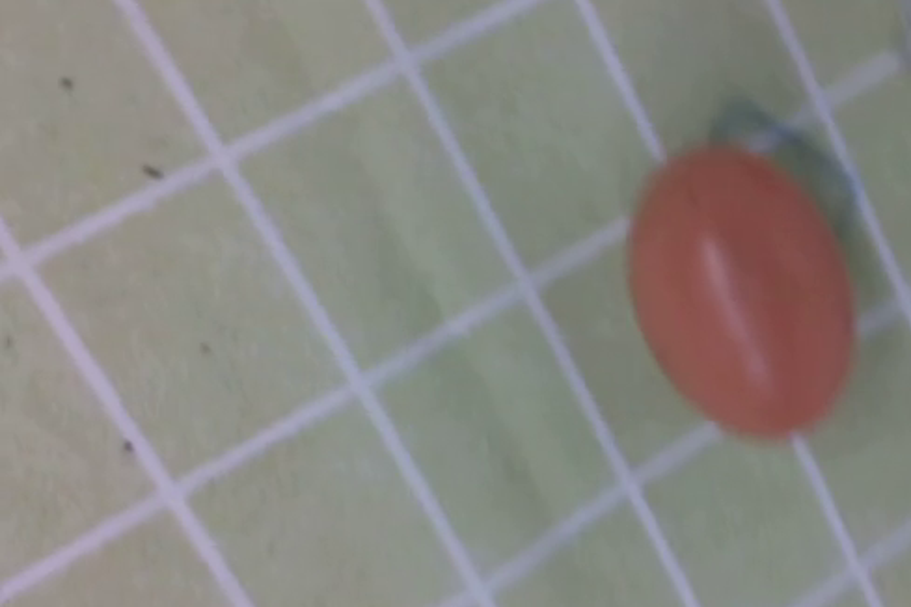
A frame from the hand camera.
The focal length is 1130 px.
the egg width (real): 1.6 in.
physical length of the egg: 2.3 in.
